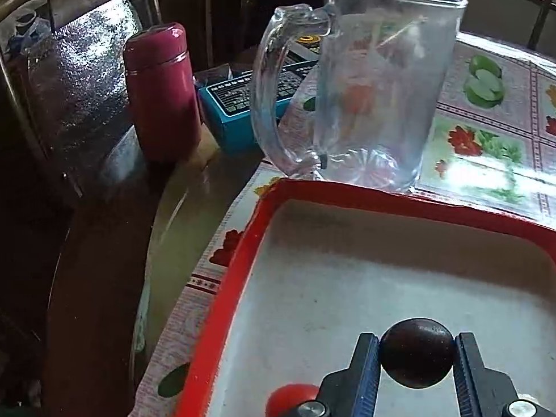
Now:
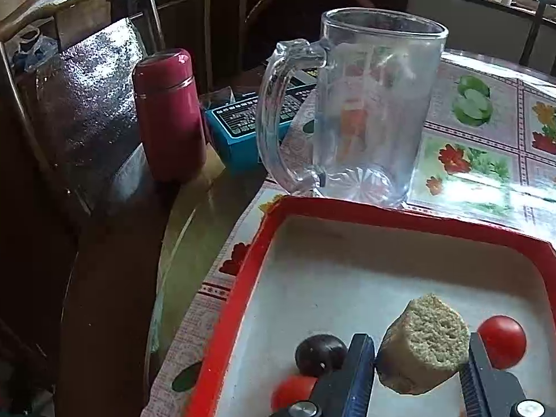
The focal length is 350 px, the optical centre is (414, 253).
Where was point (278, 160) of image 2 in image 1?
[275, 140]
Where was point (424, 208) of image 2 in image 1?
[433, 194]
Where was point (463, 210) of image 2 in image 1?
[475, 197]
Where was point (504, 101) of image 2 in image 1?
[516, 83]
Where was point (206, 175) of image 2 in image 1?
[200, 156]
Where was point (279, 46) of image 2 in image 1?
[278, 11]
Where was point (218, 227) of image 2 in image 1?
[210, 212]
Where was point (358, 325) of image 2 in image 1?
[362, 322]
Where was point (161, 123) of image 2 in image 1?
[153, 101]
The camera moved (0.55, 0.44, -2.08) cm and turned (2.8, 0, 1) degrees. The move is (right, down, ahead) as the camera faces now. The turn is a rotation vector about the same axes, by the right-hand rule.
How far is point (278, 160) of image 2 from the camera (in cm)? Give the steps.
Same point in image 1: (275, 140)
Lens distortion: too large to triangulate
Depth ≈ 20.1 cm
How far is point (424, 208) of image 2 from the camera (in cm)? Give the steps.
Same point in image 1: (433, 194)
Lens distortion: small
Without the rotation = (433, 194) rotated by (-2.8, 0, -1) degrees = (432, 211)
Parallax in x = 432 - 424 = 8 px, too small to triangulate
Depth ≈ 29.7 cm
